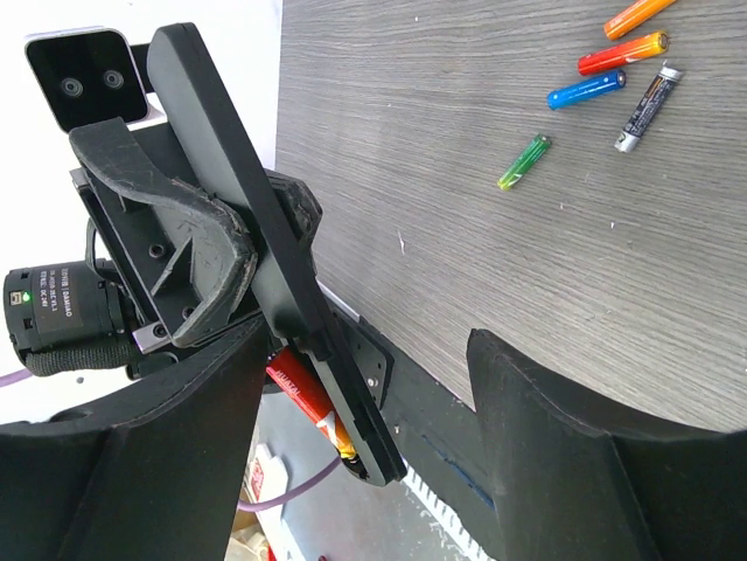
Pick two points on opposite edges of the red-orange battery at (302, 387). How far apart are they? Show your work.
True span: about 3.9 cm
Endpoints: (274, 356), (351, 443)
Span in the image = sqrt((351 - 274)^2 + (443 - 356)^2) = 116 px
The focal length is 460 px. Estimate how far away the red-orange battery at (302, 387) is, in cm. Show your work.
Distance = focal length * true span / span in the image = 460 * 3.9 / 116 = 15.5 cm
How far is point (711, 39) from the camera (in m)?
0.207
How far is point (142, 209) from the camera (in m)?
0.188
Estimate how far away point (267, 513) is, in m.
0.846
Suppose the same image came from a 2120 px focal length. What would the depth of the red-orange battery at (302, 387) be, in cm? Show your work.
Distance = focal length * true span / span in the image = 2120 * 3.9 / 116 = 71.3 cm
